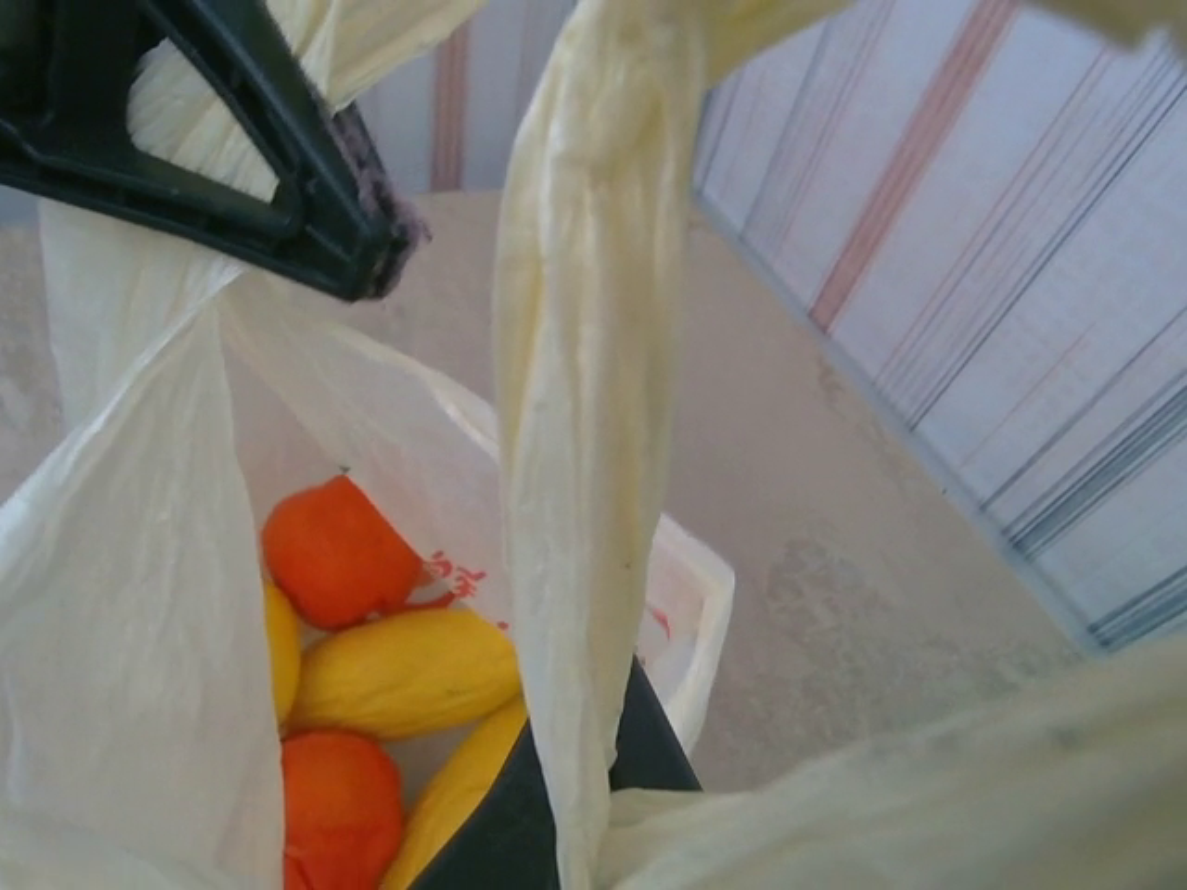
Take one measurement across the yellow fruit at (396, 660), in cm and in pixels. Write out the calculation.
True size: about 5.9 cm
Opposite edges: (387, 616), (411, 734)
Apparent size = sqrt((411 - 387)^2 + (734 - 616)^2) = 120 px
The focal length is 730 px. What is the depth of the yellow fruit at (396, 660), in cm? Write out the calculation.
Distance = focal length * true size / apparent size = 730 * 5.9 / 120 = 35.9 cm
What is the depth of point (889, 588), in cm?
48.7
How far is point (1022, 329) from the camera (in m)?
0.523
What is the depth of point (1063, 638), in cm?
48.9
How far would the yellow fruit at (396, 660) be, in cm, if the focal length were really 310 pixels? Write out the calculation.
Distance = focal length * true size / apparent size = 310 * 5.9 / 120 = 15.2 cm
